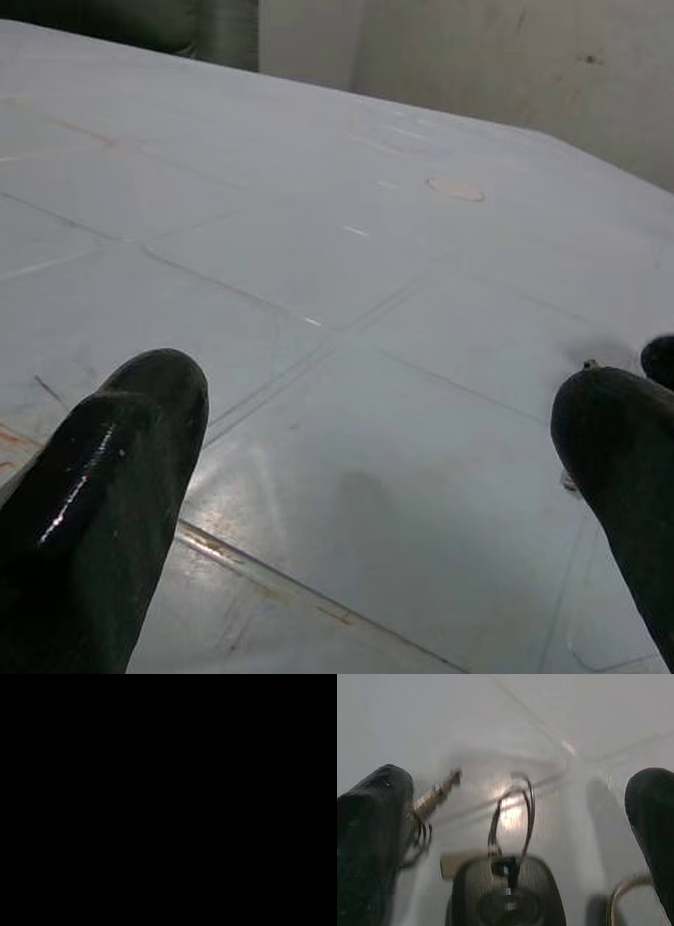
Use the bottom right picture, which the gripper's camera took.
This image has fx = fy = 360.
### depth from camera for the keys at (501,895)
I'd estimate 0.108 metres.

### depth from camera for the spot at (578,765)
I'd estimate 0.156 metres.

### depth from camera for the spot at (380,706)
I'd estimate 0.160 metres.

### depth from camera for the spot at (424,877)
I'd estimate 0.116 metres.

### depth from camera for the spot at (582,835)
I'd estimate 0.135 metres.

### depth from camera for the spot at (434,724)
I'd estimate 0.158 metres.

